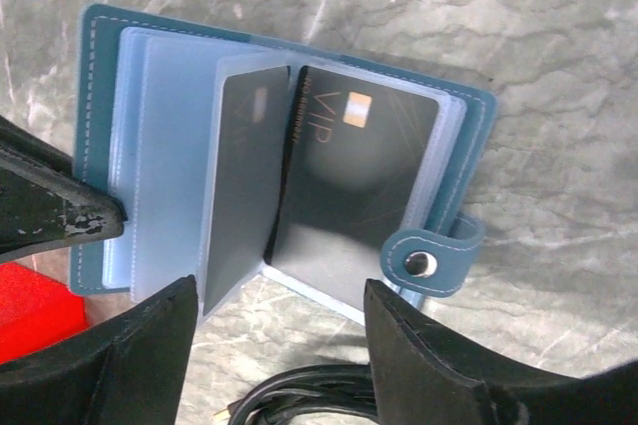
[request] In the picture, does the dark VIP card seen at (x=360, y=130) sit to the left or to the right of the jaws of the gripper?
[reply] right
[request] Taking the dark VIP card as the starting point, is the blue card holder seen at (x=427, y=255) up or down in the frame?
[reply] down
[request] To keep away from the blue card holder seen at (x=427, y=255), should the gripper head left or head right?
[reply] left
